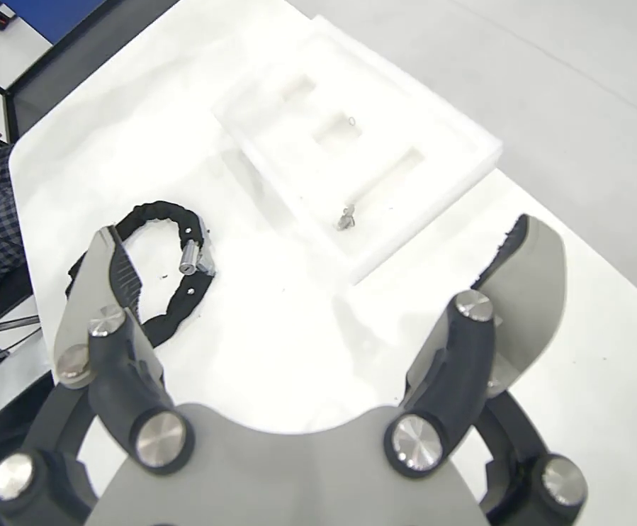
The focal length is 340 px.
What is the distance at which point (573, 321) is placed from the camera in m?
0.308

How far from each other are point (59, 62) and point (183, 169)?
103.6cm

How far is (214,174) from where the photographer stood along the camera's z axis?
44.9 centimetres

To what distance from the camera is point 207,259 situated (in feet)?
1.381

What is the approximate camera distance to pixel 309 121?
386 mm

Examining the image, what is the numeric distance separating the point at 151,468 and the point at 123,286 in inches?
2.27

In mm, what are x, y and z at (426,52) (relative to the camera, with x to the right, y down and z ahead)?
(360, -696, 1035)

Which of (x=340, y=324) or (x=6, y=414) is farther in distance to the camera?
(x=6, y=414)

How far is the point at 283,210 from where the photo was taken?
408 millimetres

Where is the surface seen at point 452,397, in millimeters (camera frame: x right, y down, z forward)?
(26, 26, 70)

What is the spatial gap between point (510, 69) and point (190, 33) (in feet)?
3.074

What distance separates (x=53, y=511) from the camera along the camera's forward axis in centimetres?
6.2

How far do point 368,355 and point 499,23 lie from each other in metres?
1.206

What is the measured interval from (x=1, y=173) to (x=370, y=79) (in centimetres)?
88.0

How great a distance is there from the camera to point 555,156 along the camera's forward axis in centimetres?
87.1

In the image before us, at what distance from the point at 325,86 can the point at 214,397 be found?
0.381 m

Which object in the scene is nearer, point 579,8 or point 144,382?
point 144,382

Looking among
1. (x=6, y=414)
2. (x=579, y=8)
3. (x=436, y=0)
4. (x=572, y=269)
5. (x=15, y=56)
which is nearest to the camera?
(x=572, y=269)

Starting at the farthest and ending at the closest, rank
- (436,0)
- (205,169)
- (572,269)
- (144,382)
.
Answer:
(436,0) → (205,169) → (572,269) → (144,382)

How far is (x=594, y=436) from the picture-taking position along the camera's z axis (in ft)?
0.947

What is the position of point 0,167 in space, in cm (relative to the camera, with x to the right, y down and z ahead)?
(-75.6, -21.6, 70.8)

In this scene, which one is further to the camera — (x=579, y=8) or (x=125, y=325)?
(x=579, y=8)

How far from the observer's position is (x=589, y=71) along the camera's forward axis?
88.3cm
